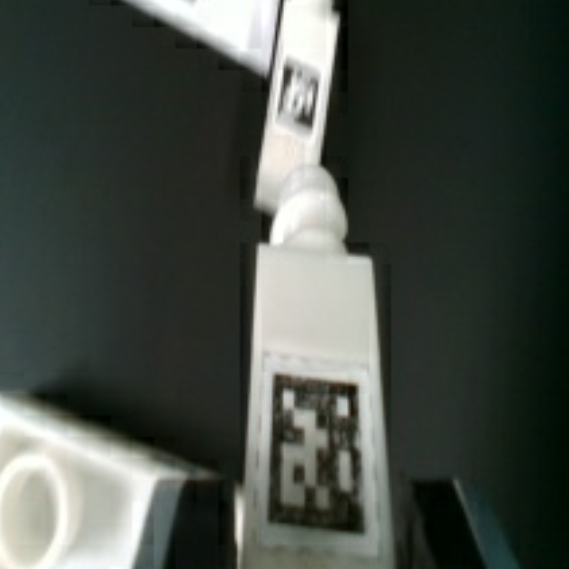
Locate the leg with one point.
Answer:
(319, 389)

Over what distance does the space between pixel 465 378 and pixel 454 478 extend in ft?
0.110

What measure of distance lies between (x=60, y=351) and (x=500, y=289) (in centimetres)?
25.3

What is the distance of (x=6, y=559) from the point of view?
0.674 ft

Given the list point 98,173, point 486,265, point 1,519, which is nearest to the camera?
point 1,519

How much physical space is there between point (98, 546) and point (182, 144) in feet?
0.414

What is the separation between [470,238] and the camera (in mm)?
262

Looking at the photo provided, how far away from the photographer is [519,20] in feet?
0.925

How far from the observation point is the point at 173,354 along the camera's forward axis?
9.11 inches

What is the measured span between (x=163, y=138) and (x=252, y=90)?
0.054 m

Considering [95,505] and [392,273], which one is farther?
[392,273]

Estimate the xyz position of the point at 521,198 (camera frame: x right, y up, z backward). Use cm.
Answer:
(15.0, 3.1, -27.0)

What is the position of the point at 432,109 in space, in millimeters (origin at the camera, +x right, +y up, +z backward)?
(93, 62, -267)

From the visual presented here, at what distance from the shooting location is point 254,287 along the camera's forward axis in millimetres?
240

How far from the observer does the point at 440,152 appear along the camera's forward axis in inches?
10.42

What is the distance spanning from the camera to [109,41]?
24.3 centimetres

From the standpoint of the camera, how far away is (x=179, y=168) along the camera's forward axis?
24.1 centimetres

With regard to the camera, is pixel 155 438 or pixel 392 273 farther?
pixel 392 273
